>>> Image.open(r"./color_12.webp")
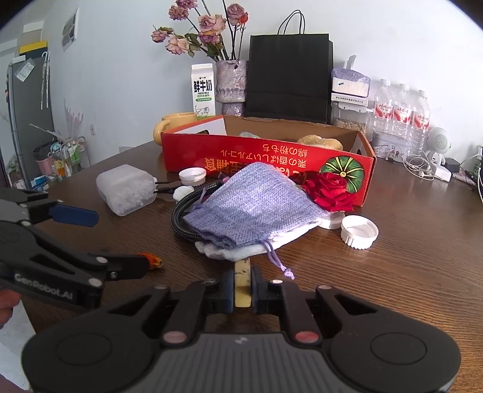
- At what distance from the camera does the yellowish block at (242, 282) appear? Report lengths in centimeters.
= 12.0
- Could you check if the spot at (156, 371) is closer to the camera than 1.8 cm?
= No.
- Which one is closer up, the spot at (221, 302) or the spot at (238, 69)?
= spot at (221, 302)
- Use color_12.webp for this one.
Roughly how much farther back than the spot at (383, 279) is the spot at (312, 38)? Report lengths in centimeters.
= 27.9
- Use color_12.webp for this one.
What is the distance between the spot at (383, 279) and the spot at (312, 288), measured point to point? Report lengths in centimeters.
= 7.1
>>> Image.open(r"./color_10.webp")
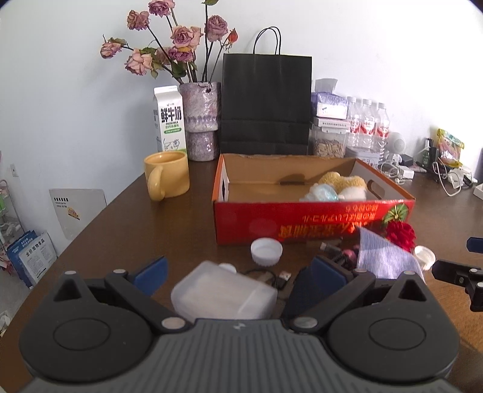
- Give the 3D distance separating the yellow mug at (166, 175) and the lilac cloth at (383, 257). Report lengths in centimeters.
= 39.3
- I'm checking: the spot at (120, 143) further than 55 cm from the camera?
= Yes.
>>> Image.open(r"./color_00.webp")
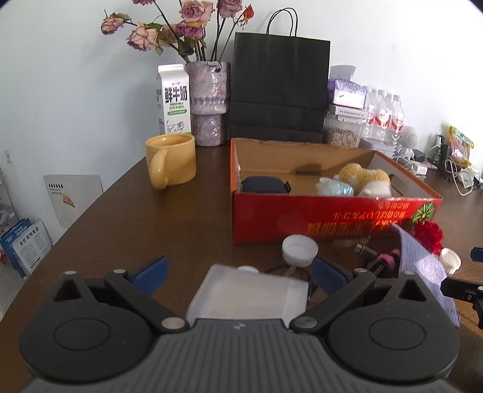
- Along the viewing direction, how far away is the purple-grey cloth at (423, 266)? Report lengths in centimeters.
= 17.7
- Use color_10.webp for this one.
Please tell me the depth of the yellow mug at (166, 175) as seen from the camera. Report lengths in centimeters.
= 42.6
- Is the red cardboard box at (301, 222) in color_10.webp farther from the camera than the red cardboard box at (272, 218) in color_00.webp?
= Yes.
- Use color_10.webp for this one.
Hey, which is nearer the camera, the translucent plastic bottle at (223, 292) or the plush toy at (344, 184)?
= translucent plastic bottle
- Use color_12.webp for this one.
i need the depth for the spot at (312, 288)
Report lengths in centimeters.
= 16.6
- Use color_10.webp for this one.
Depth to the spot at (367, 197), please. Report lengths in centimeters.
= 42.6
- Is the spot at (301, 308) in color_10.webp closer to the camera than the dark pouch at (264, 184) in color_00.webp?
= Yes.
